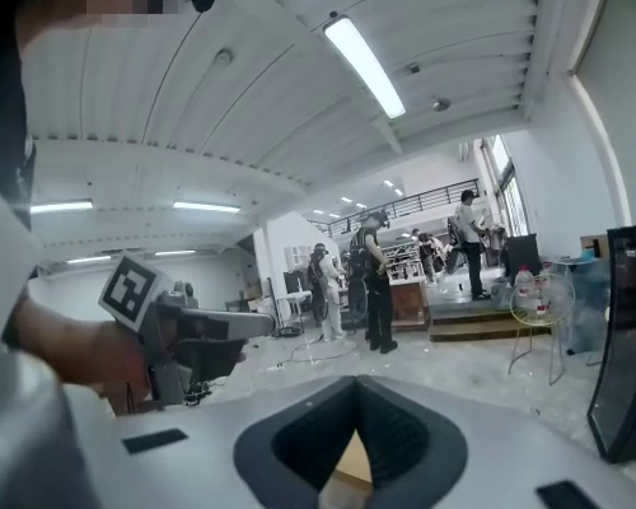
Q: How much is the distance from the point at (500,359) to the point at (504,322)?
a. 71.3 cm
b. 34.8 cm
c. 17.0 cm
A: a
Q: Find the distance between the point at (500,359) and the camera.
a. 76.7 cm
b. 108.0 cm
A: b
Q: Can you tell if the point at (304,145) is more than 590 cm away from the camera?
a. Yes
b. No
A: b
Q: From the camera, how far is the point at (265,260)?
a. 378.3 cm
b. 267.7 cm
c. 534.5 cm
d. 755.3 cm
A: c
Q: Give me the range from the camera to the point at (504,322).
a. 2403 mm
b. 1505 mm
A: b
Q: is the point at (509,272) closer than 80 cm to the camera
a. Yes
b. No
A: b
